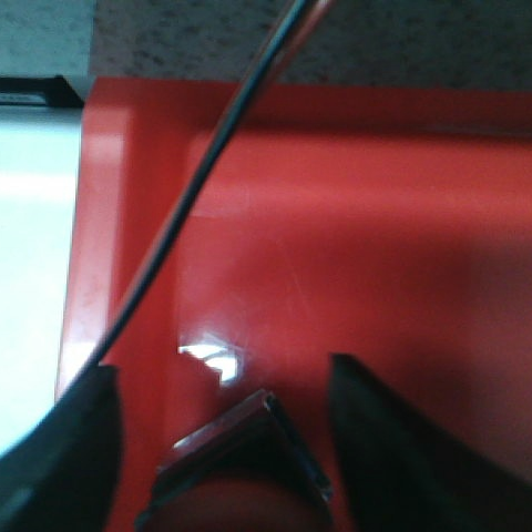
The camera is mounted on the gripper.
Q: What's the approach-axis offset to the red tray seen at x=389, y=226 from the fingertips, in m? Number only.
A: 0.058
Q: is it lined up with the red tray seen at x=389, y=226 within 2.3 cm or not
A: Nope.
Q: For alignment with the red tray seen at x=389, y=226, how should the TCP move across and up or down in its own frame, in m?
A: 0.050 right / 0.021 up
